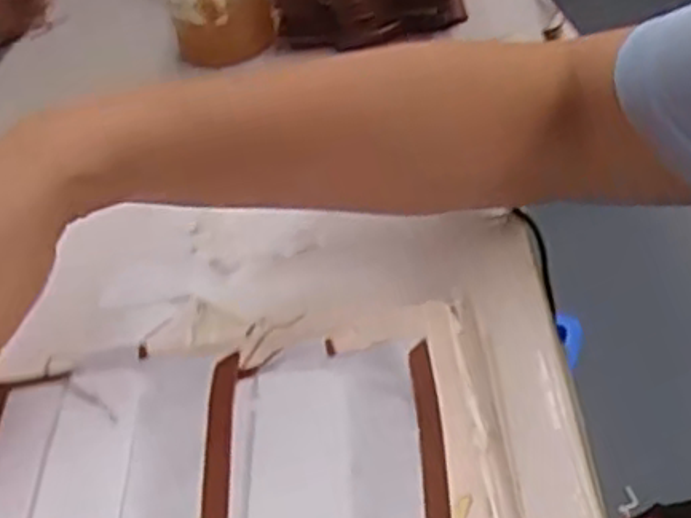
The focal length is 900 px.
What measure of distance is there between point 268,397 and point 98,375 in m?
0.073

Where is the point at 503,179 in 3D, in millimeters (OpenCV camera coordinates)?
(71, -35, 396)

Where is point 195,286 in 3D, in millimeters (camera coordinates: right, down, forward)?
(-75, 14, 457)

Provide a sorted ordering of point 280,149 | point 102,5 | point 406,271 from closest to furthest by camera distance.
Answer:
point 280,149 → point 406,271 → point 102,5

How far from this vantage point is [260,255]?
0.463 meters

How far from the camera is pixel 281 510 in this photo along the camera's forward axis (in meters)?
0.326

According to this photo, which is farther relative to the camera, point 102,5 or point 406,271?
point 102,5

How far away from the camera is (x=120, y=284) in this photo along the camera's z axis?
0.467 m

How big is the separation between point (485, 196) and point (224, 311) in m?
0.140

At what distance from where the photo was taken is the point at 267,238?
0.466 m

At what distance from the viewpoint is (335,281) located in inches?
17.65

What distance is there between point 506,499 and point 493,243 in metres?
0.158

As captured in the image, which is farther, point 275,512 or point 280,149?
point 280,149

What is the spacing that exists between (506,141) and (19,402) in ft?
0.758

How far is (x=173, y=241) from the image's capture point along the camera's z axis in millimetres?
480

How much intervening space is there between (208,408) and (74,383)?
0.196 feet

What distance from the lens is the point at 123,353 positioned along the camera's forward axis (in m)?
0.387

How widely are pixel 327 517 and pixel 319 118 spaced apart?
0.503 ft

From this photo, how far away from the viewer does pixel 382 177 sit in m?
0.386

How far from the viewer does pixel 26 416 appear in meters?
0.370

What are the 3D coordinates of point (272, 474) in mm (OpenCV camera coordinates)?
(-27, 80, 337)

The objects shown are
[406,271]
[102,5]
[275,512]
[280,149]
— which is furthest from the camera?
[102,5]
